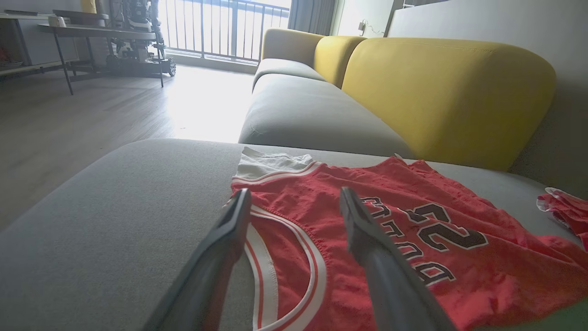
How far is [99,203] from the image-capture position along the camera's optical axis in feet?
0.910

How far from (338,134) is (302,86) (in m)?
0.672

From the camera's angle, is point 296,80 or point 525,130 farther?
point 296,80

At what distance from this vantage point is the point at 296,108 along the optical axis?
0.824 meters

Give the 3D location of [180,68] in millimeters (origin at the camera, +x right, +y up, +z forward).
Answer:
(-1634, 1535, 3162)

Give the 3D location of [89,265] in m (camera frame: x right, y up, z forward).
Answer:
(-0.195, -0.086, 0.205)

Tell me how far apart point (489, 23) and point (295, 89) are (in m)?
0.866

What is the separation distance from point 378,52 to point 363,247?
134.0cm

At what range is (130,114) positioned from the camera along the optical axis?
149.5 centimetres

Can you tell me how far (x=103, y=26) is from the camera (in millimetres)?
2035

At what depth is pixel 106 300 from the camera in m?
0.182

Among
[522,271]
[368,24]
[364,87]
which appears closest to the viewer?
[522,271]

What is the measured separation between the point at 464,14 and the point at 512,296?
132.5cm

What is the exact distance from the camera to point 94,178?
1.074 feet

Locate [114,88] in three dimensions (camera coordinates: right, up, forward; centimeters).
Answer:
(-159.5, 77.6, 192.7)

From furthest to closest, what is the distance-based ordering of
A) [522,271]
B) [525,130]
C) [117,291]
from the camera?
[525,130] → [522,271] → [117,291]

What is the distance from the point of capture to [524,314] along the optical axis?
0.211m

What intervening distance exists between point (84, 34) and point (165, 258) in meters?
2.235

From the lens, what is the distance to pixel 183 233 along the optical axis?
249 mm

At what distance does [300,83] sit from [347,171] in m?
1.070

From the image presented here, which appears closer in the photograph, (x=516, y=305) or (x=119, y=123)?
(x=516, y=305)

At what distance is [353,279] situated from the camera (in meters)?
0.226

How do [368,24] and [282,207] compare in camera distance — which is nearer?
[282,207]
